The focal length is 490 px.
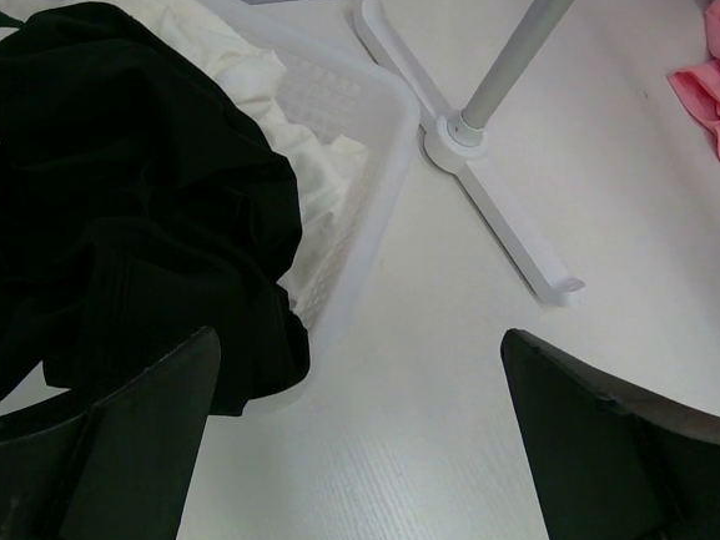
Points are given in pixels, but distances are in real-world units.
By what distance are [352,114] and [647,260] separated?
1.081 ft

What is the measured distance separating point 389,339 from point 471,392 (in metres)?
0.078

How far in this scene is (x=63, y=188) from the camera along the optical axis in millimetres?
251

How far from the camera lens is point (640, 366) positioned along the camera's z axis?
429mm

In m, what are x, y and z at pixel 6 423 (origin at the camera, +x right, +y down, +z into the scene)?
(-0.056, 0.024, 0.077)

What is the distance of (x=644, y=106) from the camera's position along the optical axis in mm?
572

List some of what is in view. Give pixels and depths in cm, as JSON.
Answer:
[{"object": "table", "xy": [643, 163], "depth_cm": 53.3}, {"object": "black garment", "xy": [120, 201], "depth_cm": 24.9}, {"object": "translucent basket", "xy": [381, 139], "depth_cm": 37.0}]

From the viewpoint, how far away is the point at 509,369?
5.66 inches

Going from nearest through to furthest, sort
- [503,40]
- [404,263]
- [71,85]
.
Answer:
[71,85]
[404,263]
[503,40]

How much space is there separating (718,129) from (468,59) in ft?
1.021

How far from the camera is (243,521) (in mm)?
318

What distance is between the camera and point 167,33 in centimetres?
31.2

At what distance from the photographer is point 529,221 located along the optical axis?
1.448 ft

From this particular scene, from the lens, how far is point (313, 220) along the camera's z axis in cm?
33.4

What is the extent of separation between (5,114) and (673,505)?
0.297m

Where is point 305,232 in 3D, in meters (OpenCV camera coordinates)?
(-0.037, -0.025, 0.335)

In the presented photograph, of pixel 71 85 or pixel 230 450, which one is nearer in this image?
pixel 71 85

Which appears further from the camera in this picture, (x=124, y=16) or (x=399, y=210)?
(x=399, y=210)
